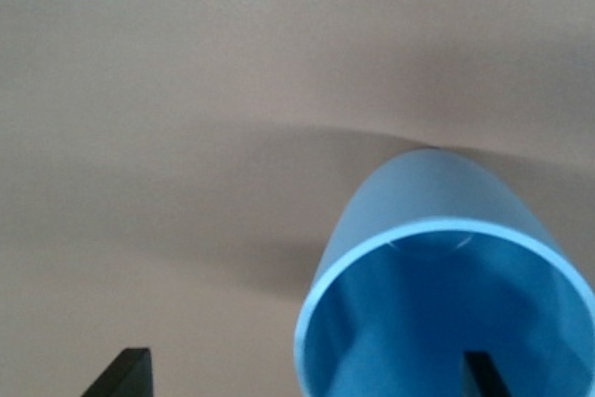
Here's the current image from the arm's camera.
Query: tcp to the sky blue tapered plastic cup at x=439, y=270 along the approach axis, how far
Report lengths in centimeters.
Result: About 7.3 centimetres along the axis.
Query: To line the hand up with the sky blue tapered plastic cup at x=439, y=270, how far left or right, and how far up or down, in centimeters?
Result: Needs 5.1 centimetres right and 0.7 centimetres up to point at the sky blue tapered plastic cup at x=439, y=270.
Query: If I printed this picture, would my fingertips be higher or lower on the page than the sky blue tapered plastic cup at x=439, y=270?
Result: The fingertips are lower in the picture.
